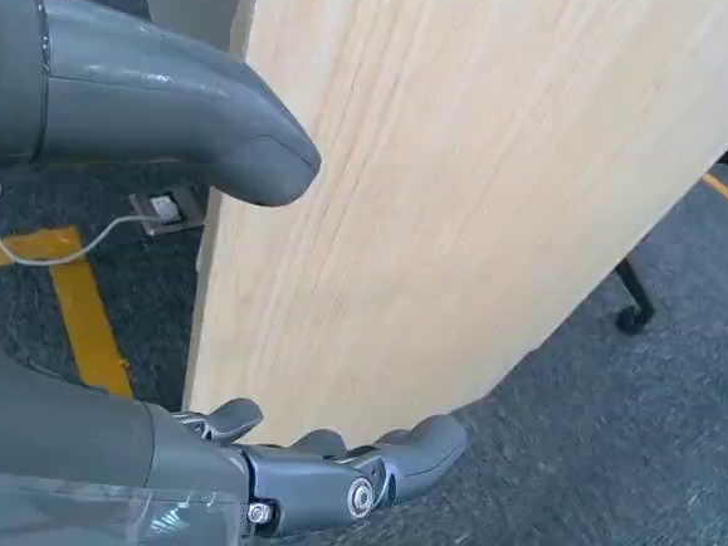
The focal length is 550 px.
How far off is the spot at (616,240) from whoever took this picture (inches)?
approximately 25 inches
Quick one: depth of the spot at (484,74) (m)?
approximately 0.31 meters
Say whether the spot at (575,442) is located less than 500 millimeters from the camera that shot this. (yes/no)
no
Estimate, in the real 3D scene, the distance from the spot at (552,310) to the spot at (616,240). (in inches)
approximately 5 inches
